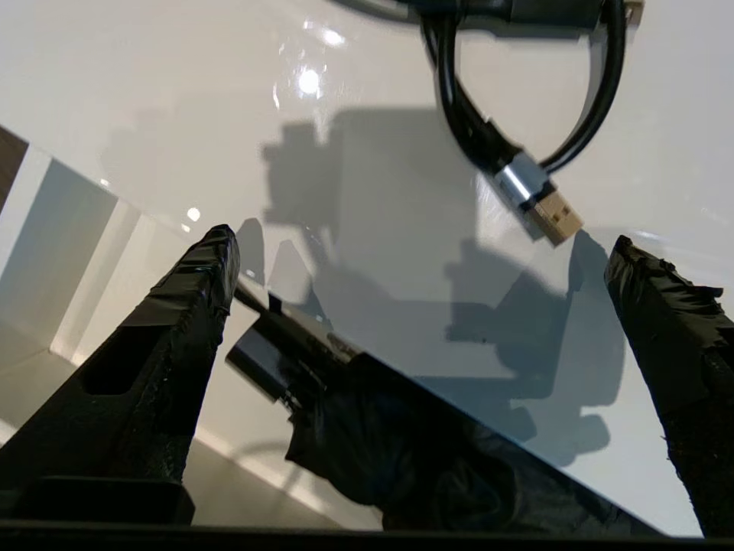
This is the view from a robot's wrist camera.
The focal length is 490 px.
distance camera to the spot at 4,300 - 9.9 in
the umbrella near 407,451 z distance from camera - 9.6 in
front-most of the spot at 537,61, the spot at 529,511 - the spot at 537,61
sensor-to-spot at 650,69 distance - 5.2 in
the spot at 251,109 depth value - 5.8 in
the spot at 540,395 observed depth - 6.1 in
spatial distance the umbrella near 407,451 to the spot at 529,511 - 2.4 in
